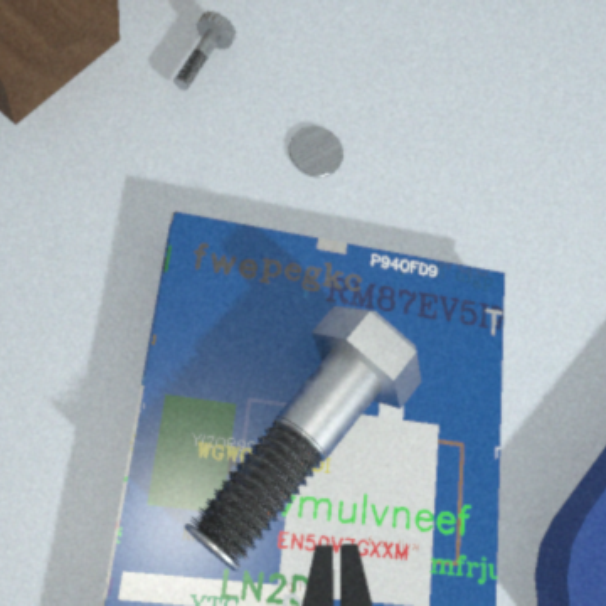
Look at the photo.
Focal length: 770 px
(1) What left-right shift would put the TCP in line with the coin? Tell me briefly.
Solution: Maybe 0.3 inches to the left.
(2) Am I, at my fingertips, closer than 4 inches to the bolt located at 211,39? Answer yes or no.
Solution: no
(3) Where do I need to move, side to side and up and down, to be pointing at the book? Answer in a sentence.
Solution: Translate 1.0 inches to the left and 0.1 inches up.
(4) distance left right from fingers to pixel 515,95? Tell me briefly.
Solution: Around 3.0 inches to the right.
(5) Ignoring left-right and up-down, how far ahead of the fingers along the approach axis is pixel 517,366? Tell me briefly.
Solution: Something like 7.1 inches.
